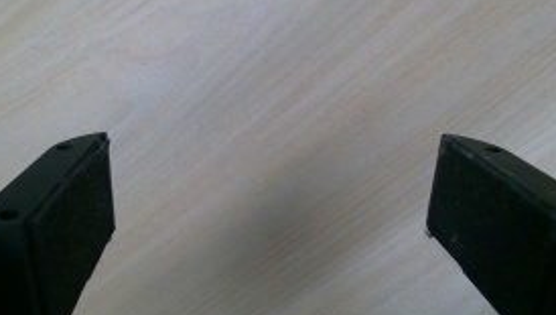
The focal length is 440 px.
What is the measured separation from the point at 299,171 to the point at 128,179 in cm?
6.1

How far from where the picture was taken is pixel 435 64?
0.150 meters

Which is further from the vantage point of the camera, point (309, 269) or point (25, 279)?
point (309, 269)

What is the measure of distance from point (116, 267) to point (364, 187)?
9.1cm

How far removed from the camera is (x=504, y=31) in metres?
0.149

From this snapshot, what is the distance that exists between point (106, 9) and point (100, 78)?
0.085ft

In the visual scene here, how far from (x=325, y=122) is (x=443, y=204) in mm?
56

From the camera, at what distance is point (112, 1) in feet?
0.519

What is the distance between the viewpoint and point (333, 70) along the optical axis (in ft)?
0.497

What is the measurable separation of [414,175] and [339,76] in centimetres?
4.1

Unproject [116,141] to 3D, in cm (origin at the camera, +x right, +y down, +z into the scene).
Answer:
(-5.9, -0.6, 15.5)

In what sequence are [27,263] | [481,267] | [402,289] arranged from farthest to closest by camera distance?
[402,289]
[481,267]
[27,263]

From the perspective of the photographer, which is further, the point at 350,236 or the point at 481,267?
the point at 350,236

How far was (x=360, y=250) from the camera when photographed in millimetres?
147

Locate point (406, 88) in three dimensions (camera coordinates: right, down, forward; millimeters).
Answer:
(42, -23, 150)

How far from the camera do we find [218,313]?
14.9 cm

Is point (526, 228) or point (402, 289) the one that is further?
point (402, 289)

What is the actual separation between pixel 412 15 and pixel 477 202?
3.23 inches

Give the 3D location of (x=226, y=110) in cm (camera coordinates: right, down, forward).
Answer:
(-1.8, -1.6, 15.3)

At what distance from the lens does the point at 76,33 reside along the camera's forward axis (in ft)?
0.520

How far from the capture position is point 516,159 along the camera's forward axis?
93 millimetres

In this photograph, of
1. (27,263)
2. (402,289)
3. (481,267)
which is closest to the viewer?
(27,263)

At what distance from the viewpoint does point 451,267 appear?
0.477ft
